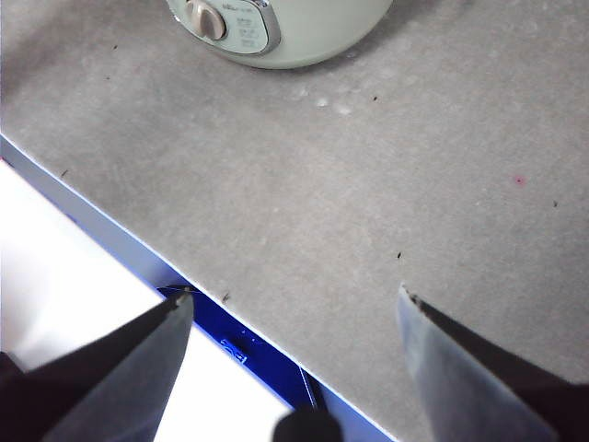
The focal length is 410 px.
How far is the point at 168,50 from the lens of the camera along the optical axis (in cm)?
46.5

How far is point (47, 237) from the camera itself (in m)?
0.407

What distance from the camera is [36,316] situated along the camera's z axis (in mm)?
383

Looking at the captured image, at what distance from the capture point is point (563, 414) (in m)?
0.065

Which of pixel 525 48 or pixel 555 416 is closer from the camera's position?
pixel 555 416

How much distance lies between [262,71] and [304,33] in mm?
87

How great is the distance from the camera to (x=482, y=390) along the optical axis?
0.086 m

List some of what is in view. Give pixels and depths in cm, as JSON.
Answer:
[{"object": "pot", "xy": [304, 31], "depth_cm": 36.9}]

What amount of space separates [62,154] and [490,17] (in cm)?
47.3

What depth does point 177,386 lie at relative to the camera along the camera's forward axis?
356 millimetres

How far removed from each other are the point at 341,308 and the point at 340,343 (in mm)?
30

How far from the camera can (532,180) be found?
383 millimetres

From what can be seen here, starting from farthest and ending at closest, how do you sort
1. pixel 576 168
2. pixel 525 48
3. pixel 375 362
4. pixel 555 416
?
pixel 525 48
pixel 576 168
pixel 375 362
pixel 555 416

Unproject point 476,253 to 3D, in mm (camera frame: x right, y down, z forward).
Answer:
(154, 30, 368)

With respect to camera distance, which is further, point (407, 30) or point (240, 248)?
point (407, 30)

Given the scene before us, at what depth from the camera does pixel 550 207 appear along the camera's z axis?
14.73 inches

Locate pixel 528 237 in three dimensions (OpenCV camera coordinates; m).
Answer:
(0.200, 0.015, 0.368)

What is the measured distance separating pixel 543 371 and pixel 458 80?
391 mm
